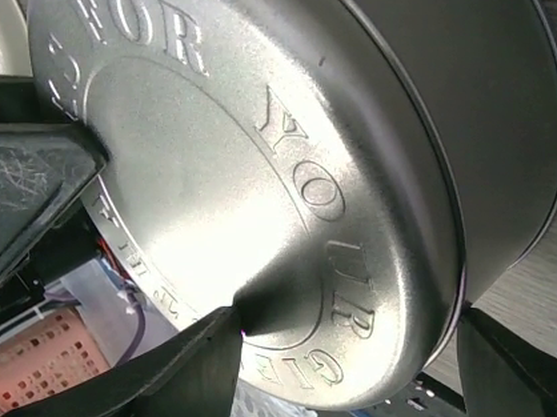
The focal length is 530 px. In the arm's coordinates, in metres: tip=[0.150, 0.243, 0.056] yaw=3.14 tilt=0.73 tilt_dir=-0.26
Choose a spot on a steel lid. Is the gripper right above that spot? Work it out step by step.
Steel lid: at (273, 183)
Spot straight below the gripper: (349, 317)
Offset right in the picture ≈ -0.005 m
Offset up in the picture ≈ 0.051 m
Picture right, in the arm's axes = (cos(yaw), sin(yaw)) = (cos(3.14), sin(3.14)) = (-1.000, 0.002)
Picture up, in the arm's axes = (-sin(yaw), cos(yaw)) = (-0.002, -1.000)
Move = offset right · picture right + offset up · picture up = -0.005 · (-1.000, 0.002) + 0.051 · (-0.002, -1.000) = (0.005, -0.051) m
New position = tip + move = (0.150, 0.243) + (0.005, -0.051) = (0.155, 0.192) m
Distance to move = √(0.005² + (-0.051)²) = 0.051 m
Lined up (within 0.02 m)? 0.051 ≥ 0.02, so no
